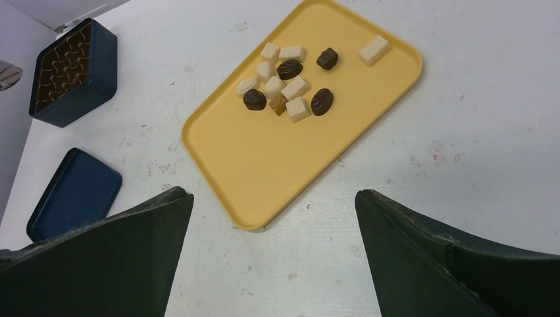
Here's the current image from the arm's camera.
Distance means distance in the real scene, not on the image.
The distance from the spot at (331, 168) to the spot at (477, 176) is 0.15 m.
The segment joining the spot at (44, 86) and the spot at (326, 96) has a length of 0.63 m.
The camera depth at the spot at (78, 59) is 0.59 m.
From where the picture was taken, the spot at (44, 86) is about 0.62 m away.
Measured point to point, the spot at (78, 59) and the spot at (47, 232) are 0.35 m apart.
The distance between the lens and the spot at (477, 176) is 0.28 m.
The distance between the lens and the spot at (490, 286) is 0.06 m.
